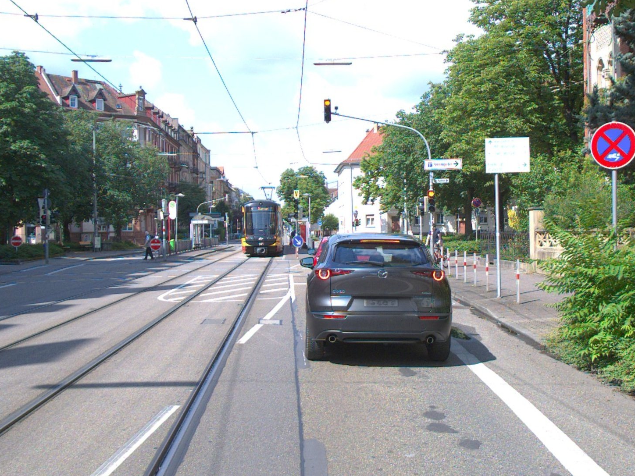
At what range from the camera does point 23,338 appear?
439 inches

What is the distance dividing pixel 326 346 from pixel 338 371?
1.83 ft

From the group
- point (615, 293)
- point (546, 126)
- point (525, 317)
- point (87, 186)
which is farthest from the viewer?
point (87, 186)

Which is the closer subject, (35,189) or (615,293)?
(615,293)

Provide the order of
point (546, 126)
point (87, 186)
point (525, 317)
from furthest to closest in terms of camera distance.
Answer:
point (87, 186) > point (546, 126) > point (525, 317)

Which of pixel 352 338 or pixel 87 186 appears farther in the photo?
pixel 87 186

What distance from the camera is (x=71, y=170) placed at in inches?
2177

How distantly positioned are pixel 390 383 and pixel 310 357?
128 cm

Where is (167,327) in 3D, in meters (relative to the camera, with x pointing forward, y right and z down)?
(11.87, -2.48, 1.41)

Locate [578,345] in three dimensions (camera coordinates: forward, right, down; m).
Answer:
(8.90, 3.33, 1.31)

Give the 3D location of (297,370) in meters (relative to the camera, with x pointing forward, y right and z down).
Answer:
(8.09, -0.23, 1.43)

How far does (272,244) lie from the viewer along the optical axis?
44.3 meters

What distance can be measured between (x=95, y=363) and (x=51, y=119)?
51.5 m

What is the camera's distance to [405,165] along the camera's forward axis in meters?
46.8

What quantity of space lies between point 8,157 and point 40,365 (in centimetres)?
4316

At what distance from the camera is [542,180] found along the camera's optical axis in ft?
74.5

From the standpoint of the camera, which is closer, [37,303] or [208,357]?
[208,357]

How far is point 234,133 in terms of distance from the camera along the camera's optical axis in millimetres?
31057

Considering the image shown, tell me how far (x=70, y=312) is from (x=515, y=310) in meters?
8.93

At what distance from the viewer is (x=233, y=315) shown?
1333cm

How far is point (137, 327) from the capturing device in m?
11.9

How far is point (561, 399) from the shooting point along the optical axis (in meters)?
6.72

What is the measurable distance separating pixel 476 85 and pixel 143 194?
43.2 metres
